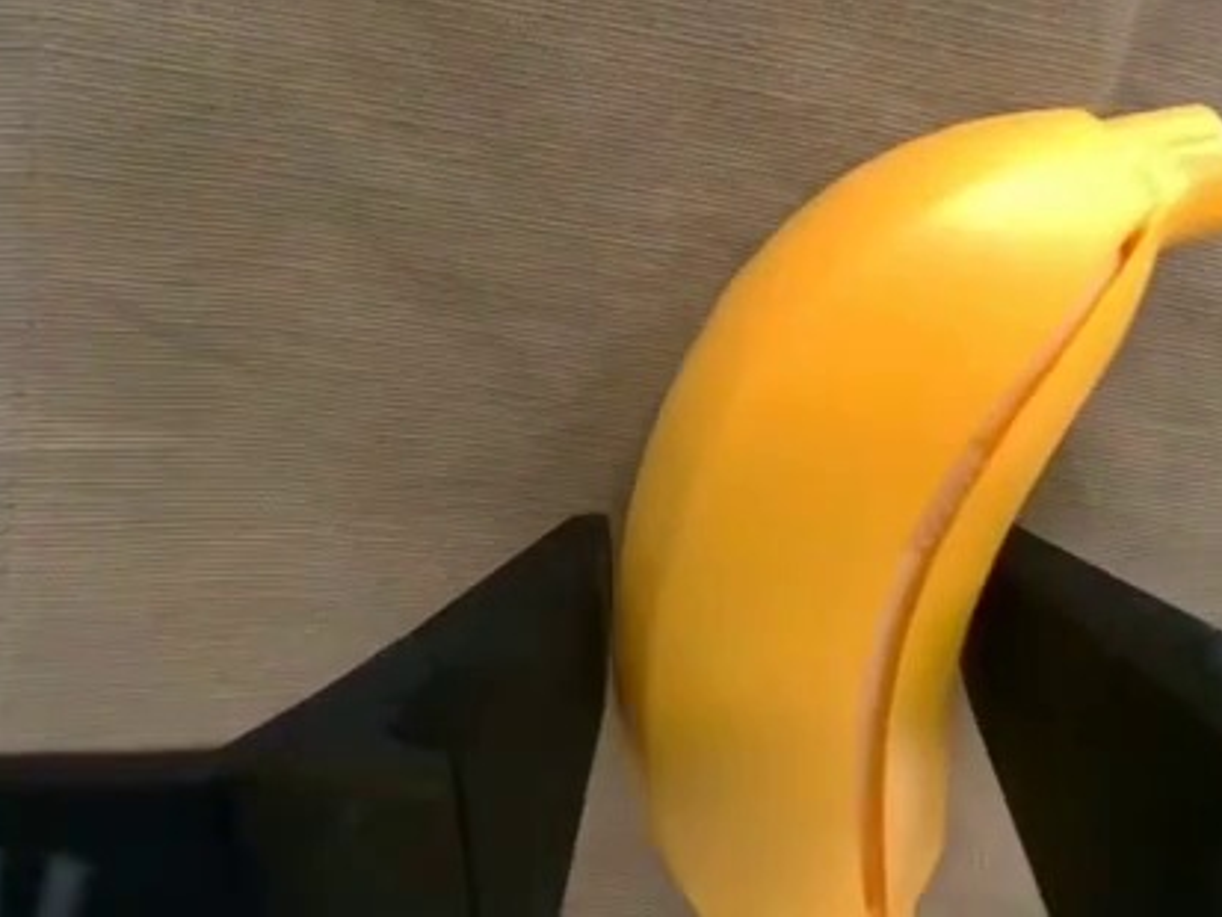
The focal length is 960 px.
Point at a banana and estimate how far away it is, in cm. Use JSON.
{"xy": [903, 350], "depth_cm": 8.4}
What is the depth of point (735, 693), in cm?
9.0
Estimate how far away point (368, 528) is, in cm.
10.9
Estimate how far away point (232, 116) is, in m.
0.090
